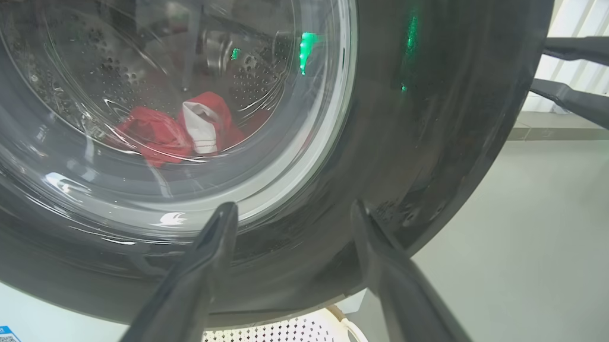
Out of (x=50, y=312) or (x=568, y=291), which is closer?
(x=50, y=312)

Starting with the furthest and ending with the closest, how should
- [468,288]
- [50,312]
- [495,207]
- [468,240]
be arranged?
[495,207] → [468,240] → [468,288] → [50,312]

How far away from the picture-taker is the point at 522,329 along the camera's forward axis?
0.594m

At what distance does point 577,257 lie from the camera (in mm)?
814

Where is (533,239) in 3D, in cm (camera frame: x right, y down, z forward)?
(69.6, 20.8, 86.9)

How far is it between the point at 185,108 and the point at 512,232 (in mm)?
988

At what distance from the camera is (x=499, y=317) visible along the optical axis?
61.5cm

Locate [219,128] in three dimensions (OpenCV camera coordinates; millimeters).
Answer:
(-112, -55, 381)

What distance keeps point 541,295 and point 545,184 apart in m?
0.710

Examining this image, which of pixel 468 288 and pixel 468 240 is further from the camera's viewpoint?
pixel 468 240

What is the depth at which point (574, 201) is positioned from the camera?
108.9 cm

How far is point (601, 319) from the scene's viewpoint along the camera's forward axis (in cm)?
62.8

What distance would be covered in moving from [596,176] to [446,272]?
1.177 meters

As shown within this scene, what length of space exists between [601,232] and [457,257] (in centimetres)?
60.9

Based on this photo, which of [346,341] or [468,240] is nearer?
[346,341]

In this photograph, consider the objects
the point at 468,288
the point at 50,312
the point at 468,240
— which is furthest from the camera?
the point at 468,240

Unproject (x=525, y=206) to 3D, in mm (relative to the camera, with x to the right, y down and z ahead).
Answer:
(785, 126, 1025)

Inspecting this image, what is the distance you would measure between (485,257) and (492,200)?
34.6 cm

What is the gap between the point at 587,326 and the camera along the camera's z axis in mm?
612

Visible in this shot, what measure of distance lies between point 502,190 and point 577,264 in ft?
1.209

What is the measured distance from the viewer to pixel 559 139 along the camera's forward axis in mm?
1673

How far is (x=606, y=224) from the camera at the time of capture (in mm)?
980

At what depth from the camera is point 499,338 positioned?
57.0 cm
